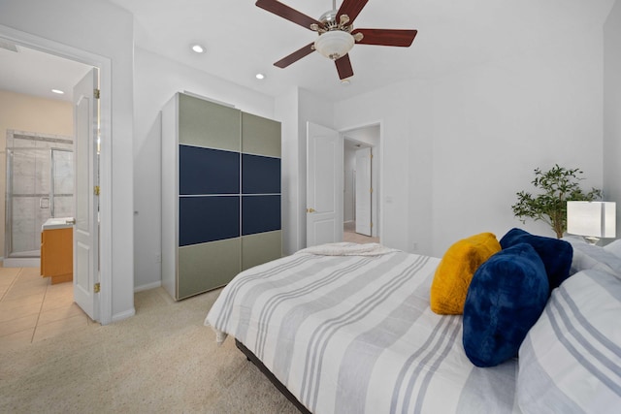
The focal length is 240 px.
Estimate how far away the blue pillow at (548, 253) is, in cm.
101.9
